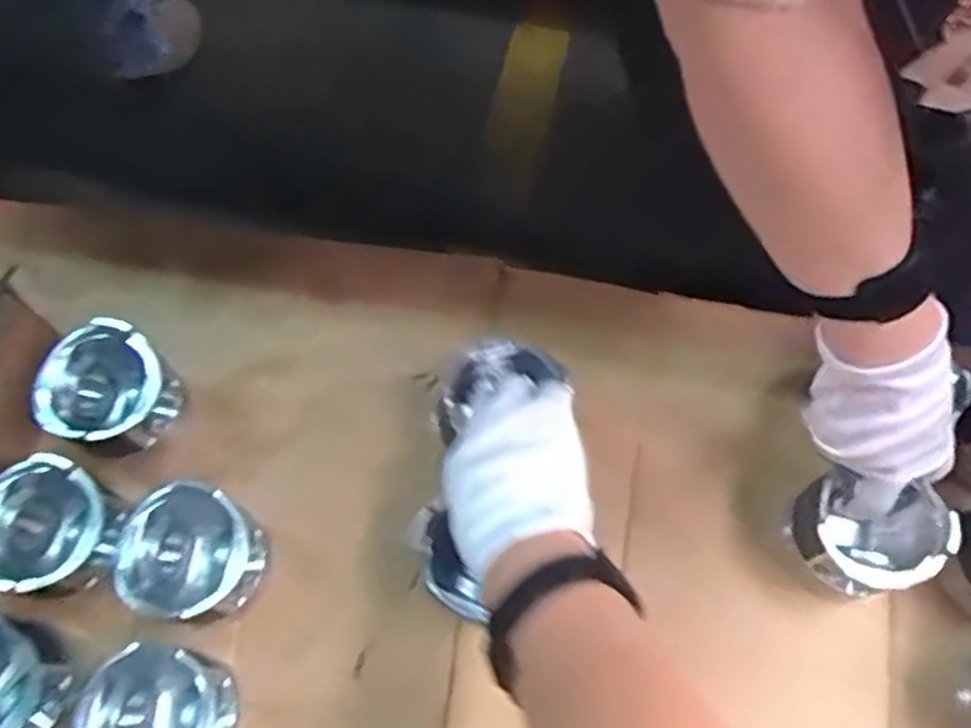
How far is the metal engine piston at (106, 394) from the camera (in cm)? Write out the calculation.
Edges: (52, 346), (158, 440)
Actual size ≈ 10.1 cm
Size in pixels = √((158 − 52)² + (440 − 346)²) = 142 px
Focal length ≈ 800 px
Distance from the camera = focal length × actual size ÷ size in pixels = 800 × 10.1 ÷ 142 = 56.9 cm
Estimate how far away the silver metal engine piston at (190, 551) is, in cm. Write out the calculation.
Edges: (115, 551), (269, 551)
Actual size ≈ 10.2 cm
Size in pixels = 269 − 115 = 154 px
Distance from the camera = focal length × actual size ÷ size in pixels = 800 × 10.2 ÷ 154 = 53.0 cm
